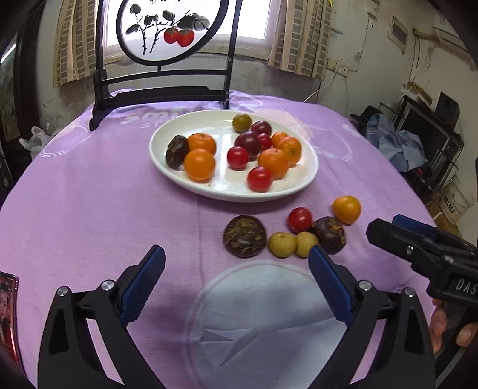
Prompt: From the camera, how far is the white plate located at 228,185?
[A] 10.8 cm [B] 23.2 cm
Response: [B] 23.2 cm

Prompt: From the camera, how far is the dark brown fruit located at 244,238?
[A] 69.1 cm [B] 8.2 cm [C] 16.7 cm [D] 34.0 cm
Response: [C] 16.7 cm

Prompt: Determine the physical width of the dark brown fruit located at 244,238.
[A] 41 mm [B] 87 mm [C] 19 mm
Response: [A] 41 mm

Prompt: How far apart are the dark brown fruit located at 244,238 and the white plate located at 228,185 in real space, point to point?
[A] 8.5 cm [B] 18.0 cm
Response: [A] 8.5 cm

